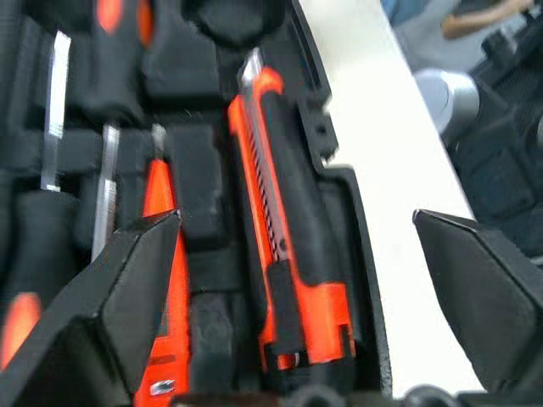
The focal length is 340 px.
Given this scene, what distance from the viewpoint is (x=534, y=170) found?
284 millimetres

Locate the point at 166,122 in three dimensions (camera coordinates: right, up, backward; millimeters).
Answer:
(-49, 39, -159)

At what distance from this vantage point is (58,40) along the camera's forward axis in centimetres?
16.2

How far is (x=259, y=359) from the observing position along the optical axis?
0.401 feet

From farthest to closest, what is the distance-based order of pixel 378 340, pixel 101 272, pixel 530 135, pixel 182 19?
1. pixel 530 135
2. pixel 182 19
3. pixel 378 340
4. pixel 101 272

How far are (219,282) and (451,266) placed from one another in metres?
0.085

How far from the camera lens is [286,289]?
0.373 ft

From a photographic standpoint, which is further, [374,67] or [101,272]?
[374,67]

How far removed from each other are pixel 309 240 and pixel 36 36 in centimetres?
16.0

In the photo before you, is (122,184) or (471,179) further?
(471,179)

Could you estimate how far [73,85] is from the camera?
152 mm

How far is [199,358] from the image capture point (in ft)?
0.361

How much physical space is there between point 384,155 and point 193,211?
108mm

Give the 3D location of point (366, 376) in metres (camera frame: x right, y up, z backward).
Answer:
(0.032, -0.058, -0.112)

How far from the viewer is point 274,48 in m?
0.169

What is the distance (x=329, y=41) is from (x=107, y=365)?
209 millimetres

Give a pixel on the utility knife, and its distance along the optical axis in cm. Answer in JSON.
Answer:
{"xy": [288, 253], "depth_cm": 11.7}

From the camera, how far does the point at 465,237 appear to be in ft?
0.252
